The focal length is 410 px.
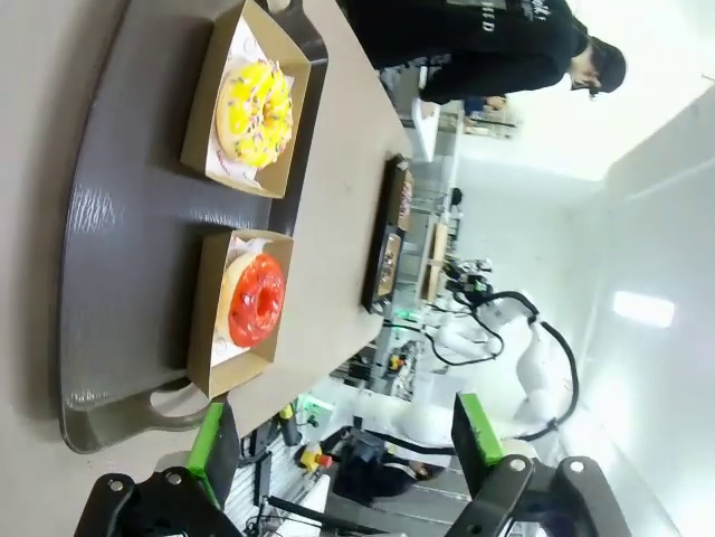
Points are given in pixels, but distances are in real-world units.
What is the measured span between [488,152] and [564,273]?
1645 millimetres

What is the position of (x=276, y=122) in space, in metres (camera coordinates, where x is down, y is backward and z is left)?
(-0.131, -0.330, 0.069)

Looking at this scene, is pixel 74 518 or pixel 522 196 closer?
pixel 74 518

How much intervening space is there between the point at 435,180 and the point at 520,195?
1117 mm

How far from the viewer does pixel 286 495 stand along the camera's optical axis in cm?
109.0

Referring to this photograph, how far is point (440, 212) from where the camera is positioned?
3832 millimetres

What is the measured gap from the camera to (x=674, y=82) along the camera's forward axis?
2130 millimetres

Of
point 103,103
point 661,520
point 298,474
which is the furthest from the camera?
point 661,520

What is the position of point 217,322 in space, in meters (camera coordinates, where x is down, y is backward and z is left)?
(0.041, -0.321, 0.116)

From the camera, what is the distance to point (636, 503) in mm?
1986

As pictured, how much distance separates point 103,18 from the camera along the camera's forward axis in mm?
172

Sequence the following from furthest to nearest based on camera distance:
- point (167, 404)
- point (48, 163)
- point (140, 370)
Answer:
1. point (167, 404)
2. point (140, 370)
3. point (48, 163)

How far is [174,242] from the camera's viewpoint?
0.955ft

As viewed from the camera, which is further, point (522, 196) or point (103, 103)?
point (522, 196)

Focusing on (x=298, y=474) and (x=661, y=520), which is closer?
(x=298, y=474)

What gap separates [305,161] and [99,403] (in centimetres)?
32.2

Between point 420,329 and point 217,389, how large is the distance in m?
2.614

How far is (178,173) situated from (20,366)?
17.7 centimetres

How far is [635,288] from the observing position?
2887mm

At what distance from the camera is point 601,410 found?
2.966 meters

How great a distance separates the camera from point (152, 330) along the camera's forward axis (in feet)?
0.925

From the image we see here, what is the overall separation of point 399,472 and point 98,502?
11.187ft

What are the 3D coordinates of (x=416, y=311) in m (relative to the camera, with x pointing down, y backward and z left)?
(0.275, -2.917, -0.434)
